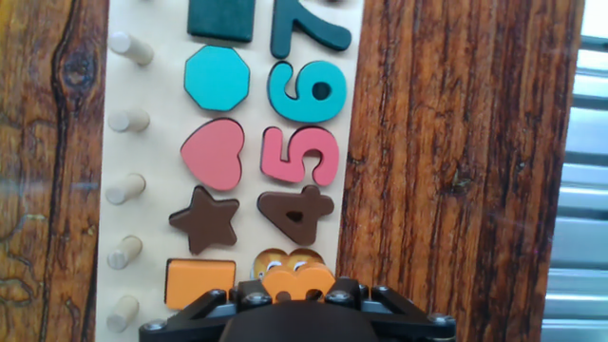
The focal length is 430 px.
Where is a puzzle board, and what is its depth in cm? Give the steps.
Pixel: (144, 86)
Opposite edges: (103, 164), (344, 175)
Span in pixels = sqrt((344 - 103)^2 + (175 - 164)^2) = 241 px
True span ≈ 14.2 cm
Distance from the camera = focal length * true span / span in pixels = 430 * 14.2 / 241 = 25.3 cm
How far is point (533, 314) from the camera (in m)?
0.310
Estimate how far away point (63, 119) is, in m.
0.251
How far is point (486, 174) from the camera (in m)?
0.293
